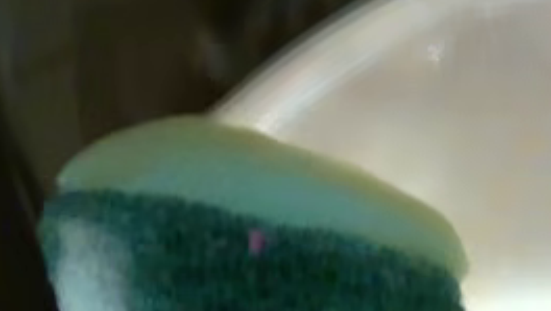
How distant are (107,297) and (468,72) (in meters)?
0.068

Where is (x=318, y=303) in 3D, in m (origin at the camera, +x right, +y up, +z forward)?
(0.004, -0.015, 0.069)

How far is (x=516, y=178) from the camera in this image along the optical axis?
0.387ft

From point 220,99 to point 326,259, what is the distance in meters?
0.054

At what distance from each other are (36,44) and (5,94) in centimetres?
1.1

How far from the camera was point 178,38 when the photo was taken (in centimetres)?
11.2

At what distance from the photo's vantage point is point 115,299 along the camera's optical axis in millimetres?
72

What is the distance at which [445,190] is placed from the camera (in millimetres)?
117

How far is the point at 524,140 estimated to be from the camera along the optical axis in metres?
0.116

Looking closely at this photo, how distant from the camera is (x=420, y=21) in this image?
107 millimetres

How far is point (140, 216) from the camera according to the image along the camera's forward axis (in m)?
0.071

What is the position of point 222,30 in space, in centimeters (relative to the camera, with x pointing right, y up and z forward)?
(-0.9, 2.0, 11.2)

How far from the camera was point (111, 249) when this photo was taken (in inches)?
2.85

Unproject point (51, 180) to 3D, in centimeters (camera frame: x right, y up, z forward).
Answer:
(-4.0, -0.5, 12.0)

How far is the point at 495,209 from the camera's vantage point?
0.393 feet
